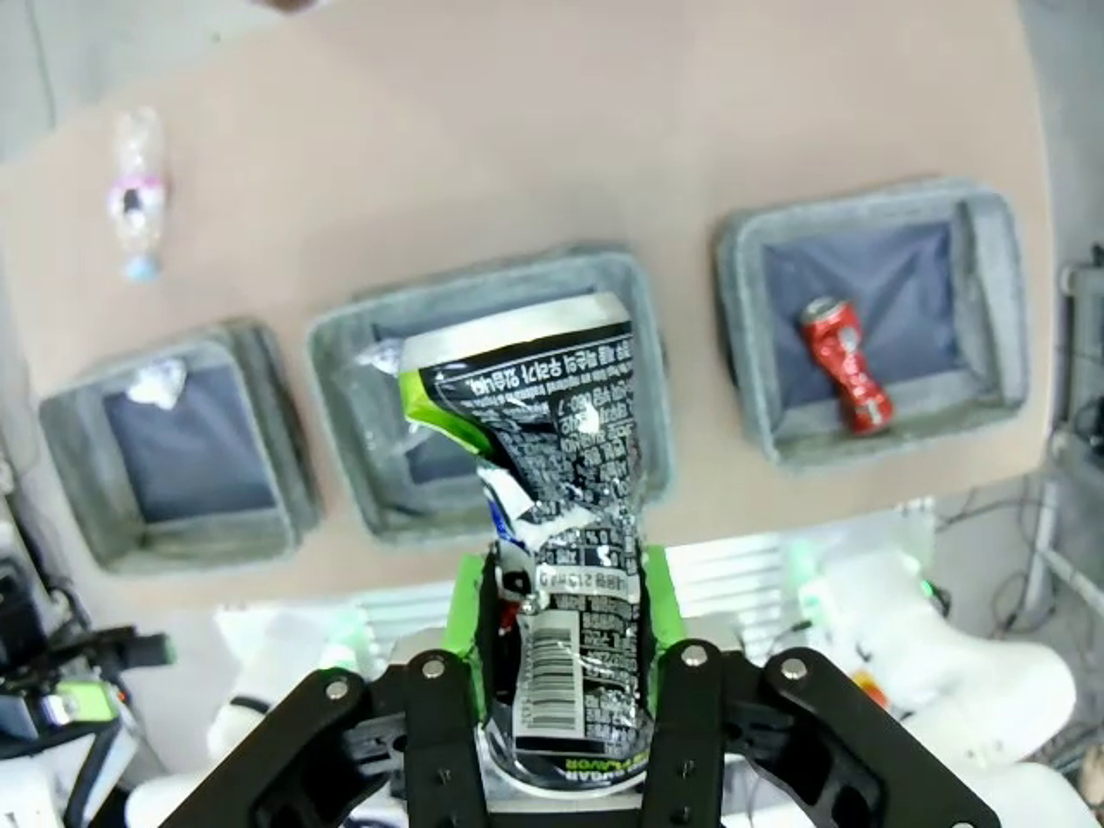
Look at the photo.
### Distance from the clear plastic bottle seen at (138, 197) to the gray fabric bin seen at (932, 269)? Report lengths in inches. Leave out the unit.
30.3

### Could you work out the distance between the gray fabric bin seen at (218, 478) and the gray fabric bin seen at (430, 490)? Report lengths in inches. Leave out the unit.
9.5

